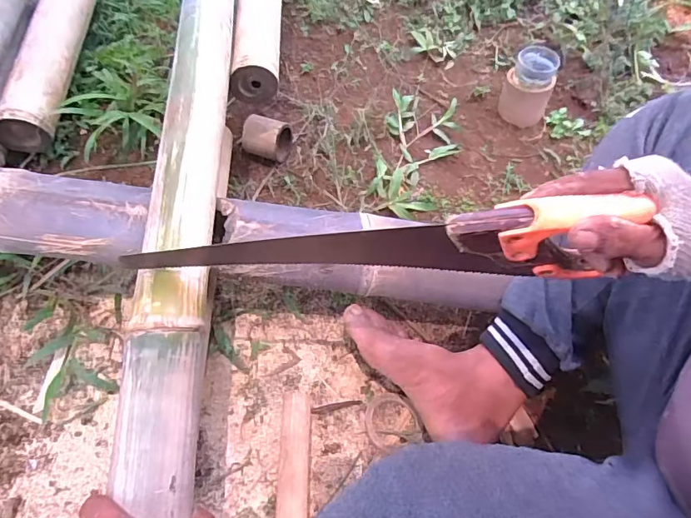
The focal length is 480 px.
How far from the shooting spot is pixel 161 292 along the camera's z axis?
46.1 cm

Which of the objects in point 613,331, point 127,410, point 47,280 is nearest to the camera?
point 127,410

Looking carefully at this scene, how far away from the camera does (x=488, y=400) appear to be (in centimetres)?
51.4

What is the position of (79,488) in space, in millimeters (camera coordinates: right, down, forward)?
(-298, 257, 542)

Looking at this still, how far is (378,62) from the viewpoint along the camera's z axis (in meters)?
0.933

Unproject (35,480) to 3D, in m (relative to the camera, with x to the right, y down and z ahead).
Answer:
(-0.349, 0.249, 0.546)

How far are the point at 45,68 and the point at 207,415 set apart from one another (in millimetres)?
596

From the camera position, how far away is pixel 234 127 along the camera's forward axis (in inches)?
33.53

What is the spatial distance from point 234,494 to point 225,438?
61 millimetres

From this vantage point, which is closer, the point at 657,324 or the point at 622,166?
the point at 622,166

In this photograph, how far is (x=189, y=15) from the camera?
636mm

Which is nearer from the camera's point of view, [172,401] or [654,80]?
[172,401]

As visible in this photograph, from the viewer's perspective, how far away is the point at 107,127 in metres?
0.814

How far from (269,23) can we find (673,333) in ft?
2.116

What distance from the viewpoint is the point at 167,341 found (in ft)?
1.448

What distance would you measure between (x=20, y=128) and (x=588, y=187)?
758mm

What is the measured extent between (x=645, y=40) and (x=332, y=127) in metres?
0.617

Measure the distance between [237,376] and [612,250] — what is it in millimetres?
447

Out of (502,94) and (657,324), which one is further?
(502,94)

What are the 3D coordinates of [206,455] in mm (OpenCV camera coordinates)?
(-161, 228, 563)

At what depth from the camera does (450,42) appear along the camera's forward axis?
0.957 metres

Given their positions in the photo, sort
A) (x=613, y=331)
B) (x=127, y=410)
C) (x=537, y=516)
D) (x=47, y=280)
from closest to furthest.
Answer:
(x=537, y=516) → (x=127, y=410) → (x=613, y=331) → (x=47, y=280)

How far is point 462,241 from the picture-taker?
1.237ft
